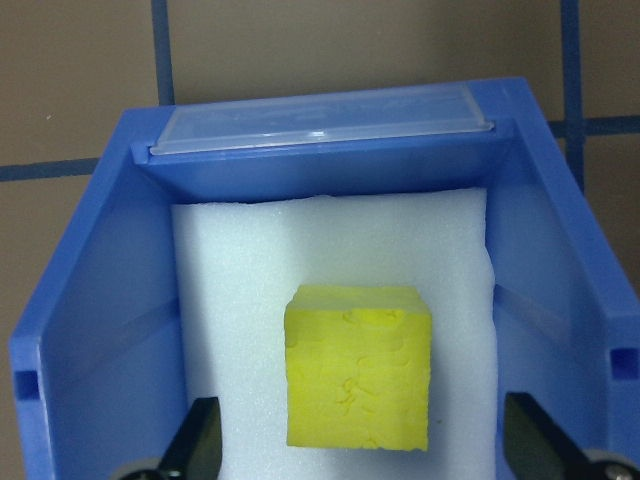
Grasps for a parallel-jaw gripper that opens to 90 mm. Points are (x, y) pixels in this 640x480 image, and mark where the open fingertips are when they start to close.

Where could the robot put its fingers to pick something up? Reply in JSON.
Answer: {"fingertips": [[273, 354], [444, 357]]}

